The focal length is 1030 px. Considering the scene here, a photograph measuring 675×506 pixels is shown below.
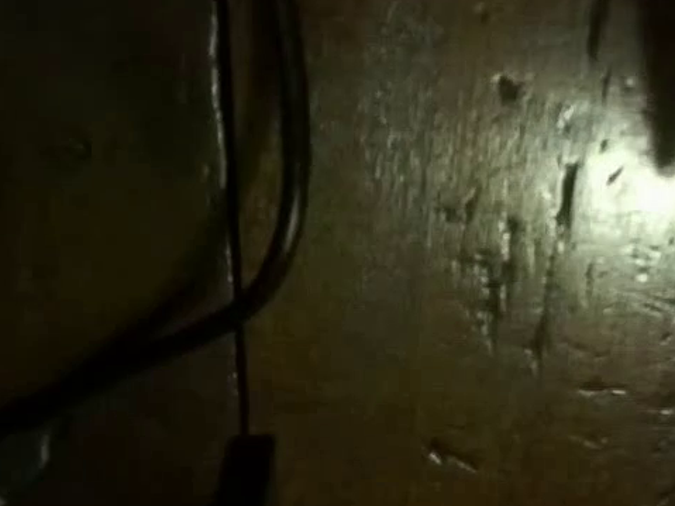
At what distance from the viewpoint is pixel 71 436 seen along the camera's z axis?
0.767 ft

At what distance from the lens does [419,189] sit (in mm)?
194

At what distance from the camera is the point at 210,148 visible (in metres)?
0.192

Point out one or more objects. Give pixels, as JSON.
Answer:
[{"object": "thin black silver-tipped cord", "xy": [298, 152]}]

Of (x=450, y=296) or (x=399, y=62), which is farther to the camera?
(x=450, y=296)

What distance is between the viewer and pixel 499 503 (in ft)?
0.774

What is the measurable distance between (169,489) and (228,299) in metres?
0.059

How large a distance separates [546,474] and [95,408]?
10.2 centimetres

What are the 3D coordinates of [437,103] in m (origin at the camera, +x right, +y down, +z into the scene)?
(0.018, -0.026, 0.184)

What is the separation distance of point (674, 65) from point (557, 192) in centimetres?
3.0

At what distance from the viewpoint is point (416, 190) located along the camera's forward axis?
194mm

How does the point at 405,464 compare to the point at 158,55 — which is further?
the point at 405,464

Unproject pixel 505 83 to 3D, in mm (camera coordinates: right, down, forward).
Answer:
(29, -29, 181)

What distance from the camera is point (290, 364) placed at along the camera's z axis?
0.715 ft

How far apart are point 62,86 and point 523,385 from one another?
109 mm

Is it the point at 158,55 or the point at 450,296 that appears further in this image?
the point at 450,296

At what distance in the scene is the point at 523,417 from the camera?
8.71 inches

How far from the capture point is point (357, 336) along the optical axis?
0.698ft
